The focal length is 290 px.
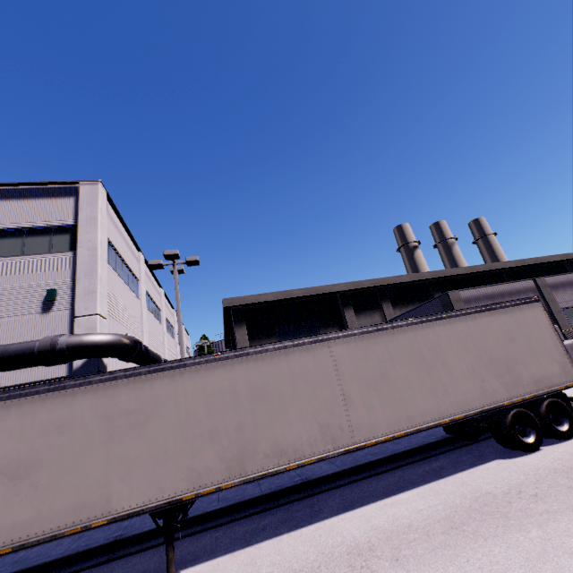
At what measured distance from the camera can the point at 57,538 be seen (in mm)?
5238

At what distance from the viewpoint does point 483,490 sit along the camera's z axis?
6.23 meters

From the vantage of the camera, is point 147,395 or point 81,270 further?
point 81,270

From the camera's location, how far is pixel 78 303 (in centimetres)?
1295

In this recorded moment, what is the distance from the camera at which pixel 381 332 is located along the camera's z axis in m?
7.98

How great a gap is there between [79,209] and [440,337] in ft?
56.3

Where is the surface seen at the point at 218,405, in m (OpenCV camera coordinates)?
(-1.54, 2.71, 6.55)

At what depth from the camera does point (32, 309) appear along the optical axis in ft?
41.7

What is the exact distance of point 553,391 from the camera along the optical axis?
8.30 metres

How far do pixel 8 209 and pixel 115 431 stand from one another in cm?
1466

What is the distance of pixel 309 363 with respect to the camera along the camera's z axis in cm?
728

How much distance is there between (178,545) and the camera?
6.76 metres

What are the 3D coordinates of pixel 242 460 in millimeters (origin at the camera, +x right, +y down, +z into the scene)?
(-965, 3792, 6238)

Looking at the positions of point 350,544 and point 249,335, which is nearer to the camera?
point 350,544

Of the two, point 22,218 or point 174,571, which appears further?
point 22,218

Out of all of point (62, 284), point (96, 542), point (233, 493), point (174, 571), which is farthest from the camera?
point (62, 284)

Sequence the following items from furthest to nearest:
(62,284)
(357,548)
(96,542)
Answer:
(62,284) → (96,542) → (357,548)

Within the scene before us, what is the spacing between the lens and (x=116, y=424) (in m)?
6.04

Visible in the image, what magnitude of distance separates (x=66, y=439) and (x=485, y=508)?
8382 mm

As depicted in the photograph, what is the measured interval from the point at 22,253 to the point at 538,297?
21342 mm

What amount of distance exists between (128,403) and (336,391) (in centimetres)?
477

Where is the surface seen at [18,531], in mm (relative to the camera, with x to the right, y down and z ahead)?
(-4848, 4427, 5180)

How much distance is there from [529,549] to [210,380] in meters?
6.13
